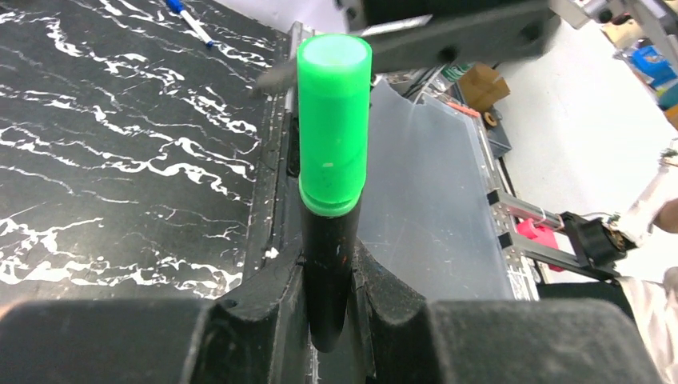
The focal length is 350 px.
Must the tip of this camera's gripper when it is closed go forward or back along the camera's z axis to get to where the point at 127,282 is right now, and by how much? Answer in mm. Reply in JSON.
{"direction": "forward", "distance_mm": 194}

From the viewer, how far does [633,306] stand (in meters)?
0.800

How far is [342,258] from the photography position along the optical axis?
0.324ft

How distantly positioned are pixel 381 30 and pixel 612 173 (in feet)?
8.075

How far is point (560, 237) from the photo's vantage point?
2.909ft

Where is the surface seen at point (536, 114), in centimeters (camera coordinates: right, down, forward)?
(150.0, -59.7, 251.7)

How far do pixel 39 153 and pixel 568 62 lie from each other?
296.5 cm

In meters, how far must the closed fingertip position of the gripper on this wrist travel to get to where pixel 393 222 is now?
0.456

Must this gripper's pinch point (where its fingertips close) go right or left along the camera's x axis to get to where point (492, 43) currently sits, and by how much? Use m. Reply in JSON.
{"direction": "right", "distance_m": 0.067}

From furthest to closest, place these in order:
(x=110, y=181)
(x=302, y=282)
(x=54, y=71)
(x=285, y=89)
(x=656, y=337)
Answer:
(x=656, y=337) > (x=54, y=71) > (x=110, y=181) > (x=285, y=89) > (x=302, y=282)

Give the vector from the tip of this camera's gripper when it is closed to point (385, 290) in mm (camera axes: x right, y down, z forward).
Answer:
(15, 5, -67)

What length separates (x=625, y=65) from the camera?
2078mm

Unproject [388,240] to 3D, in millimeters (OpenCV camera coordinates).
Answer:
(90, 73, 565)

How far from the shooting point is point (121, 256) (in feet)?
1.153

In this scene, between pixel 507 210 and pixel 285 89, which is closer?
pixel 285 89

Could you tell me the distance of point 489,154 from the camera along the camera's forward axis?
3.016ft

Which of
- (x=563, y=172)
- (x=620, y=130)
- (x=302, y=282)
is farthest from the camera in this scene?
(x=563, y=172)

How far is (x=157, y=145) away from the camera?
1.419 feet

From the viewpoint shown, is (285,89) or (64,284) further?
(64,284)

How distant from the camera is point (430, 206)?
2.197 ft

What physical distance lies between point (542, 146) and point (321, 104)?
9.240ft

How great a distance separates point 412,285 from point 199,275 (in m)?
0.322

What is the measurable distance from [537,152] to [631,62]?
28.23 inches

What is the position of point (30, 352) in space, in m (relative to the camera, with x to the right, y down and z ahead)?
(-0.027, 0.014, 0.031)

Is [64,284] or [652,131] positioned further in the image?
[652,131]

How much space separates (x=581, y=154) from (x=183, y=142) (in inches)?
98.58

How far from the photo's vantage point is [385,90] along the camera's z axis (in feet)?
2.586
